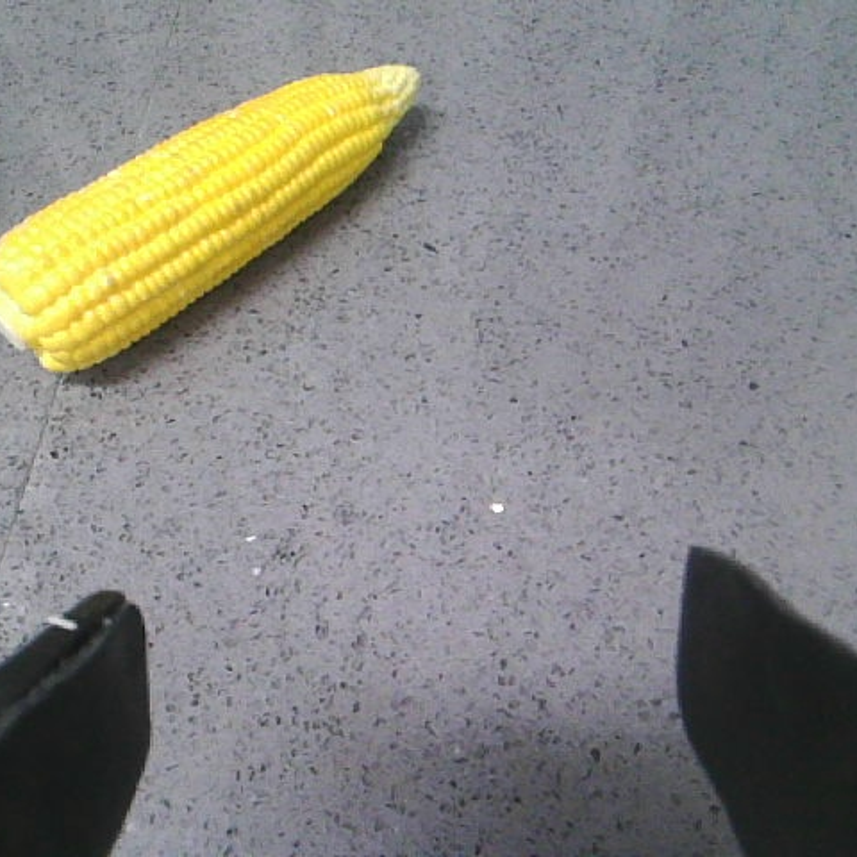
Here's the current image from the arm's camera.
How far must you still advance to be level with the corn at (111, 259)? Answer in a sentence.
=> The forward offset of the corn from the gripper's fingertips along the approach axis is 173 millimetres.
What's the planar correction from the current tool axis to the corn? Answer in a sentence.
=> The lateral and vertical move bringing the gripper in line with the corn is 94 millimetres to the left and 18 millimetres up.
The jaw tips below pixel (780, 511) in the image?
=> Yes.
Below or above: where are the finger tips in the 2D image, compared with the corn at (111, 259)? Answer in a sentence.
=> In the 2D image, the finger tips are below the corn at (111, 259).
